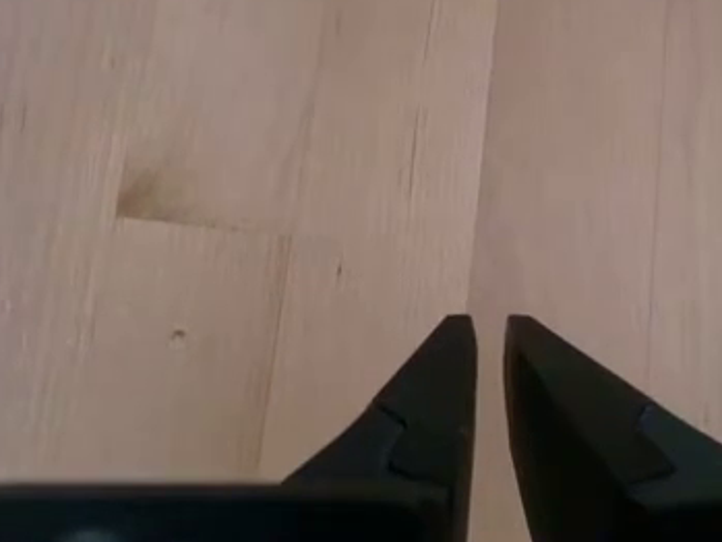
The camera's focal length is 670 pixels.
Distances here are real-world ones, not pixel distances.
> Measure the straight-line distance from point (309, 176) to point (619, 32). Roughly is fine.
4 inches
> what depth is point (619, 32) at
Roughly is fine.
7 inches
> Which is further into the scene, point (431, 398) or point (375, 34)?
Point (375, 34)
> I want to know how far point (309, 176) is from the camera. Roughly is fine.
7 inches
